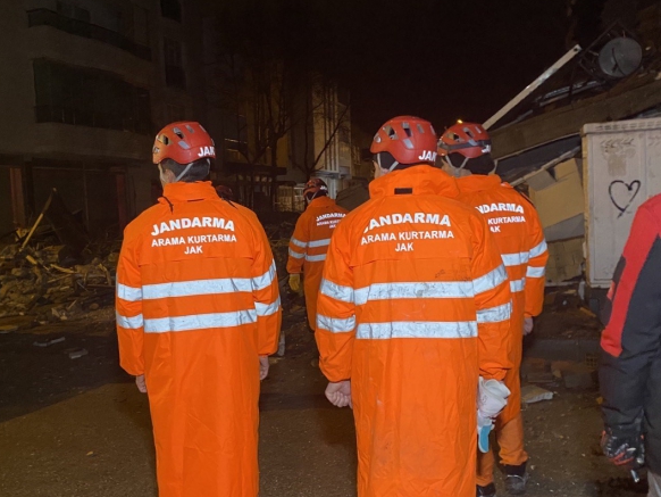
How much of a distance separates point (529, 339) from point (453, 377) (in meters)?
4.84

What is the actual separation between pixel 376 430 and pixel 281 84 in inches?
1384

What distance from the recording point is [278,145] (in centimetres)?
4493

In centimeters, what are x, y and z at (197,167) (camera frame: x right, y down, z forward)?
(-68, -41, 314)

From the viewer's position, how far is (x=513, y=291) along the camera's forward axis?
388cm

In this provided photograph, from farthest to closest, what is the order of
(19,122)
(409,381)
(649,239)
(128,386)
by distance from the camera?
(19,122) → (128,386) → (409,381) → (649,239)

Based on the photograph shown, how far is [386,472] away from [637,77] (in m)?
8.90

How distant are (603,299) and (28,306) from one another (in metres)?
10.3

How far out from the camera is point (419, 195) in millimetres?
2574

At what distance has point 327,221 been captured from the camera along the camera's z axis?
681 centimetres

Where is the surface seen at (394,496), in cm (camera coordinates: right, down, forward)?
(26, 99, 245)

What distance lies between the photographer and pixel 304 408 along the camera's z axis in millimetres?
5906

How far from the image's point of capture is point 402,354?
2.44 m

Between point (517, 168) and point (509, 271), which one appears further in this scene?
point (517, 168)

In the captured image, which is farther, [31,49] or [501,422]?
[31,49]

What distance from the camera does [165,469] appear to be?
9.64 ft

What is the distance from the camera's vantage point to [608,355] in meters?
2.09

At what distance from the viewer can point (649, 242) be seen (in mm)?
1964

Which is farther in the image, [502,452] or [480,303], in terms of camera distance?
[502,452]

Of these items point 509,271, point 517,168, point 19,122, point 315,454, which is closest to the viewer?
point 509,271

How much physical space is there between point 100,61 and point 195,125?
2475 cm

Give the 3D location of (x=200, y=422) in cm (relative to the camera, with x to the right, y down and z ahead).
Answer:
(-62, 82, 289)

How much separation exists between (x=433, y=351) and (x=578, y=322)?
216 inches
